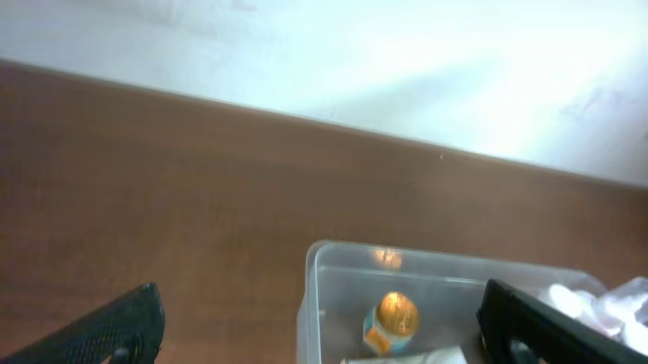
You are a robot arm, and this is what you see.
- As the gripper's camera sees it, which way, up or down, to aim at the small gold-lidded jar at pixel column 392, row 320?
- Down
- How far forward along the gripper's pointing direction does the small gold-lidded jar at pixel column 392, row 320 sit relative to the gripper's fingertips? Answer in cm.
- 14.3 centimeters
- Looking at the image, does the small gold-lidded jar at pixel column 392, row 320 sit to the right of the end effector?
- Yes
